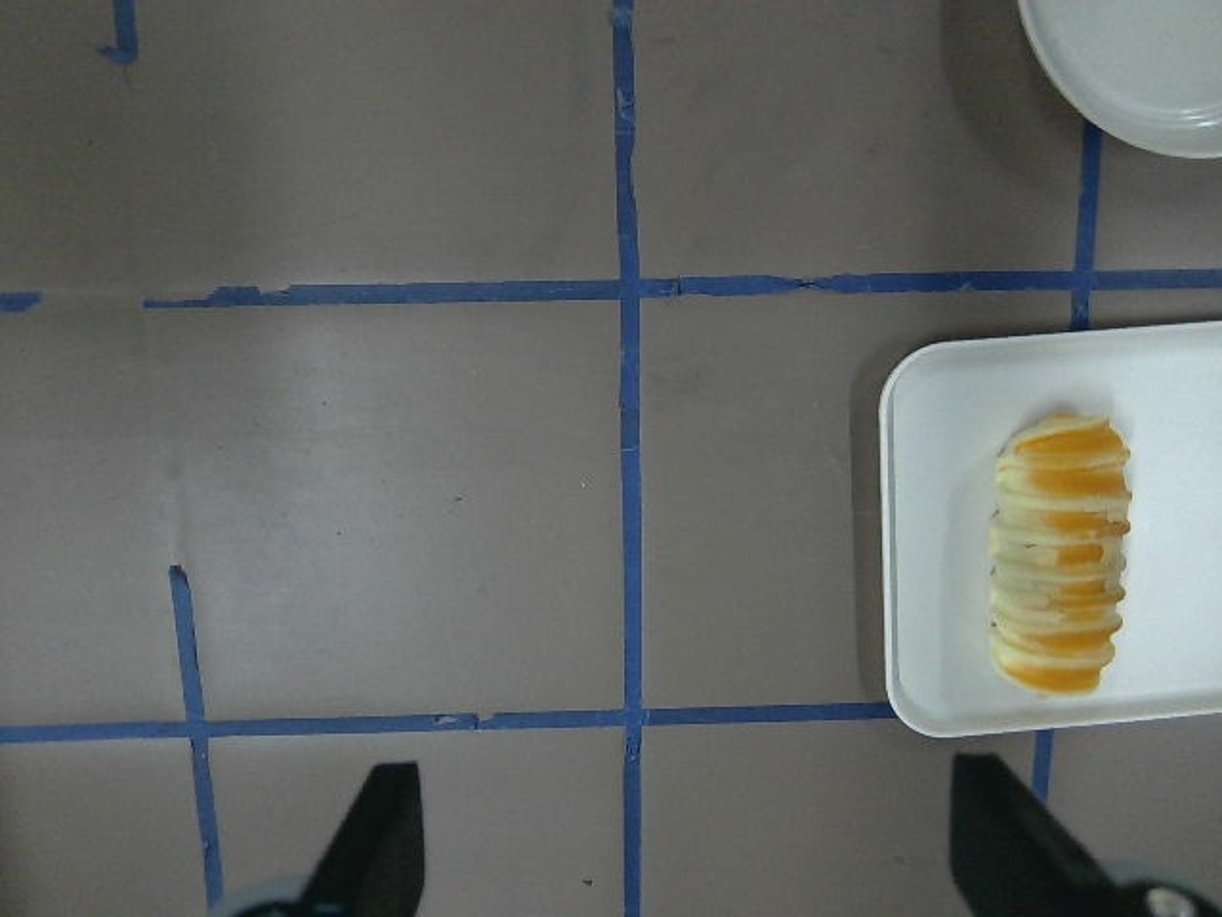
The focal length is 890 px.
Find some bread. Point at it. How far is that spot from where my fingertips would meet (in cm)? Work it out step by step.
Where the fingertips would meet: at (680, 778), depth ≈ 16.0 cm
Bread: at (1058, 526), depth ≈ 44.6 cm
Forward = object depth - fingertip depth = 44.6 - 16.0 = 28.6 cm
Right of the fingertips ≈ 21.1 cm
Down from the fingertips ≈ -2.4 cm
Distance = √(forward² + right² + down²) = √(28.6² + 21.1² + (-2.4)²) = 35.6 cm
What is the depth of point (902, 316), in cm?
46.6
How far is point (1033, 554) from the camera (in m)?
0.453
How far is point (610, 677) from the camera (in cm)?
50.0
